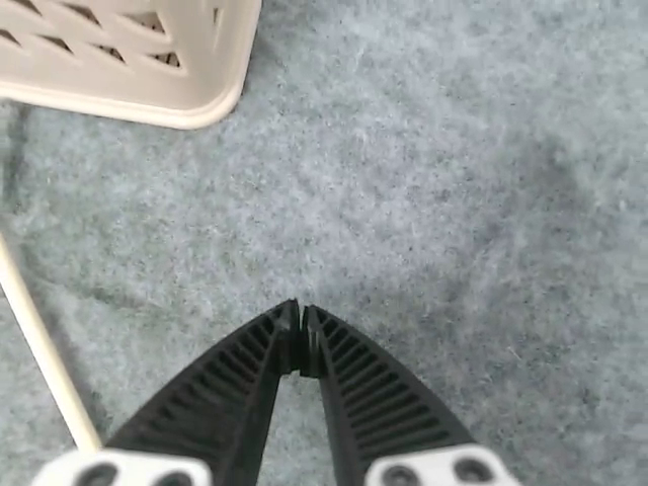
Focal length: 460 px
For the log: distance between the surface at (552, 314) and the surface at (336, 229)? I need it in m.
0.076 metres
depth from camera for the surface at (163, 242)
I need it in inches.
6.1 inches
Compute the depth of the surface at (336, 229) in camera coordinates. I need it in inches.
6.2 inches
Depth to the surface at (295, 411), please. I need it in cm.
14.2 centimetres
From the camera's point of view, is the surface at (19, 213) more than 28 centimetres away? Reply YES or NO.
NO
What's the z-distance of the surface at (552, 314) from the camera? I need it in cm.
15.0 centimetres
